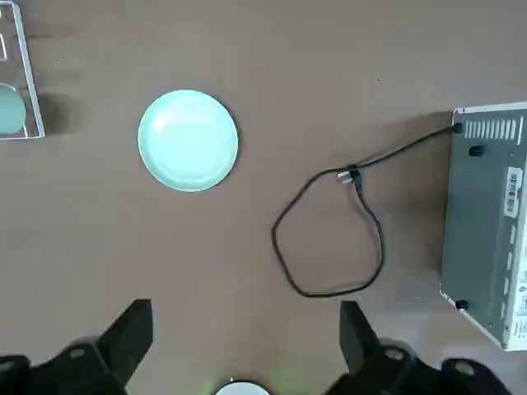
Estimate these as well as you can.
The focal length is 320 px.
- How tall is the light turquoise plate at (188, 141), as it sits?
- 0.6 inches
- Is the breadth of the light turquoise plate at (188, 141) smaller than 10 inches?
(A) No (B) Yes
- (B) Yes
